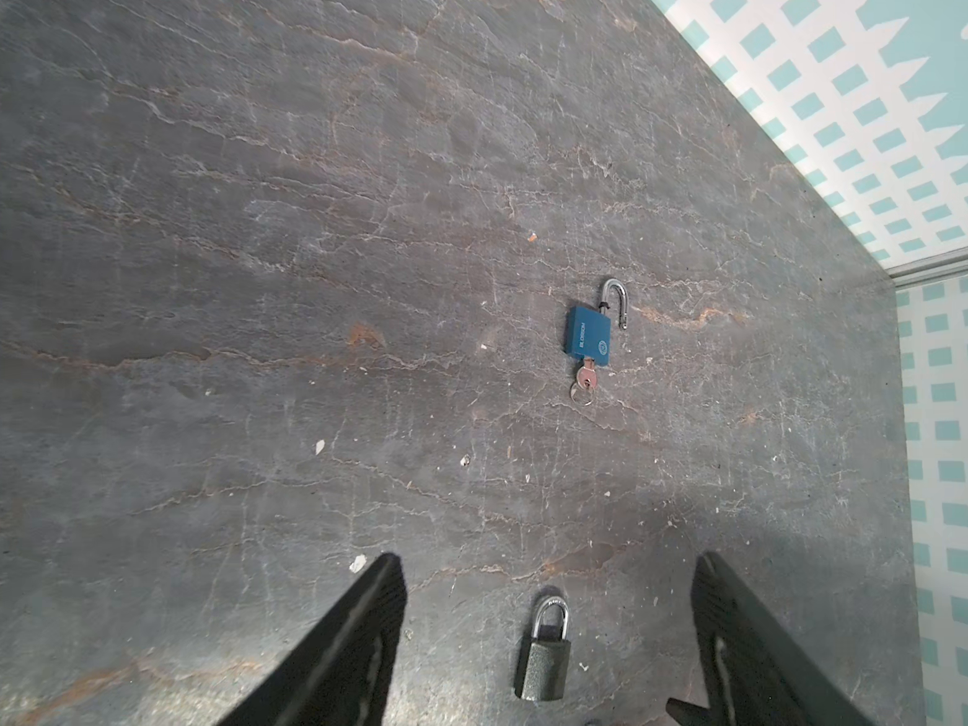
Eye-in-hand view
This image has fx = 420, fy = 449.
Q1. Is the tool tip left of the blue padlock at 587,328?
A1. yes

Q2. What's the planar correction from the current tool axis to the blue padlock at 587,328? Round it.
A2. 0.04m right, then 0.04m down.

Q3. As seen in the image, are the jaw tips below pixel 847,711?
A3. No.

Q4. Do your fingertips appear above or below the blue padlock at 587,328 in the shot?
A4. Below.

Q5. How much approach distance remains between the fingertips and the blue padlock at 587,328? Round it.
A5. 0.22m.

